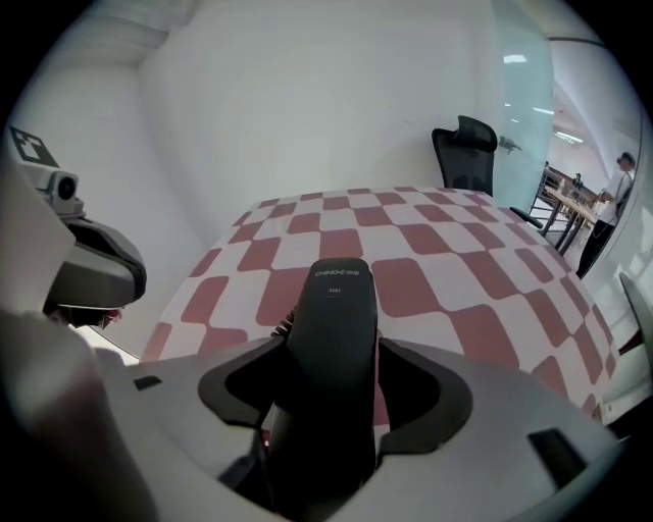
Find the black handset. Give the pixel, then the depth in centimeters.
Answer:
[337,306], 10.3 centimeters

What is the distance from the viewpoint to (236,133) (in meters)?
0.67

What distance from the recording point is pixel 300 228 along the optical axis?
29.2cm

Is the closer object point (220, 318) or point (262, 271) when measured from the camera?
point (220, 318)

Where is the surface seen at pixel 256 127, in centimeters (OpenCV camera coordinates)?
(-40.4, -75.4, 66.6)

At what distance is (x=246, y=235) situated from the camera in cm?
31.1

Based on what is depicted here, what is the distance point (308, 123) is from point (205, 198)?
879 millimetres

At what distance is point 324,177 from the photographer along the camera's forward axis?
34.97 inches

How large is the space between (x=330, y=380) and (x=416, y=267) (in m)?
0.17

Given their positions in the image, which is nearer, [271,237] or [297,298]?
[297,298]

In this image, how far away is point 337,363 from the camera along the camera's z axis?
0.08 metres

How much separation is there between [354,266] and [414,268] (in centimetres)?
10.9

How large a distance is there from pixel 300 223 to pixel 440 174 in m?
1.10

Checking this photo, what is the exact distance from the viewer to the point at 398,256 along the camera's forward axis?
0.666ft

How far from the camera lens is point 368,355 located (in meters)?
0.08

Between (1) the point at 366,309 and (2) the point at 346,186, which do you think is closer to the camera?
(1) the point at 366,309

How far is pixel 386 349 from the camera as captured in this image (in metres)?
0.08

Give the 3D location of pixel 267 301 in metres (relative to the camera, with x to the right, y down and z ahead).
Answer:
(-0.072, 0.049, 0.175)

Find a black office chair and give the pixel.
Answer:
[463,154]
